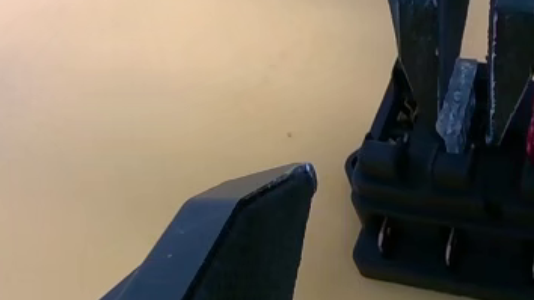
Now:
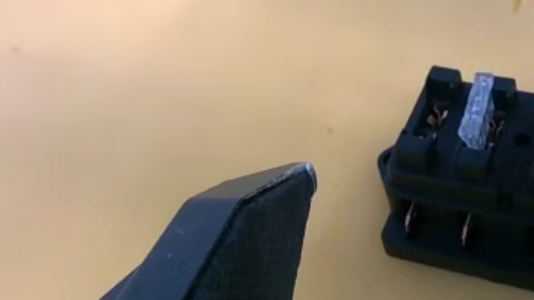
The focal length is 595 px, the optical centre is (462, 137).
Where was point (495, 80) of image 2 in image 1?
[478, 67]
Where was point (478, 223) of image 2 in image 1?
[464, 239]
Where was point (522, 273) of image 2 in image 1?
[519, 293]
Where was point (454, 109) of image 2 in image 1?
[428, 104]
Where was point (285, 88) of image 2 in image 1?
[236, 89]
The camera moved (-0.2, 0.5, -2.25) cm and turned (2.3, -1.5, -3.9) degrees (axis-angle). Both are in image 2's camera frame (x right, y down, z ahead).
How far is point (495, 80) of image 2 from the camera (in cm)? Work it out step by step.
In image 1: (478, 67)
Lens distortion: small
Without the rotation = (478, 67) rotated by (-2.3, 1.5, 3.9) degrees = (497, 93)
Shift in y = 93 - 80 = 13 px
Pixels from centre = 93 - 137 = -44 px
Depth = (focal length · move down - pixels from centre · move ahead) / shift = (595 · 0.5 - (-44) · (-2.25)) / 13 = (297.5 - 99) / 13 = 198.5 / 13 = 15.3 cm
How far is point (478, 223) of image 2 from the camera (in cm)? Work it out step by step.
In image 1: (464, 239)
Lens distortion: small
Without the rotation = (464, 239) rotated by (-2.3, 1.5, 3.9) degrees = (472, 264)
Shift in y = 264 - 223 = 41 px
Pixels from centre = 264 - 137 = 127 px
Depth = (focal length · move down - pixels from centre · move ahead) / shift = (595 · 0.5 - 127 · (-2.25)) / 41 = (297.5 - (-285.75)) / 41 = 583.25 / 41 = 14.2 cm
